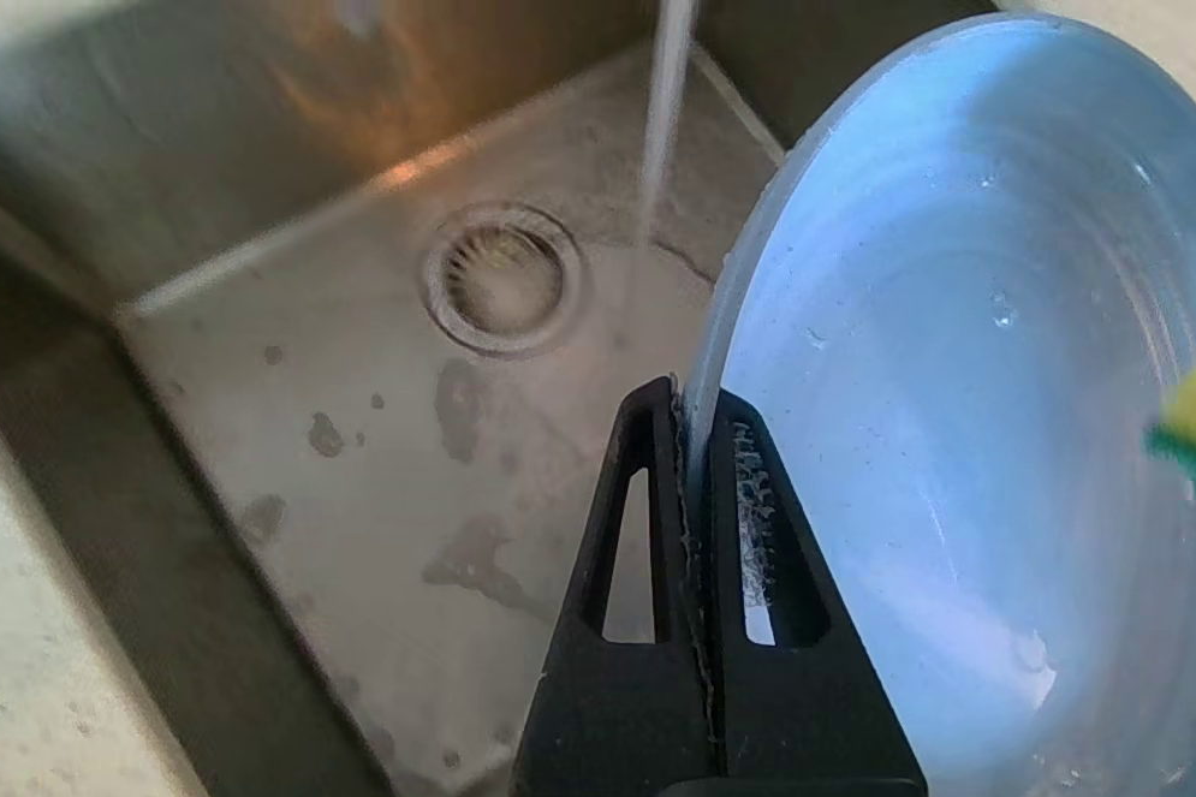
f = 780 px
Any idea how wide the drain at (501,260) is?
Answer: roughly 11.2 cm
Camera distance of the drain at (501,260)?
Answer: roughly 55.4 cm
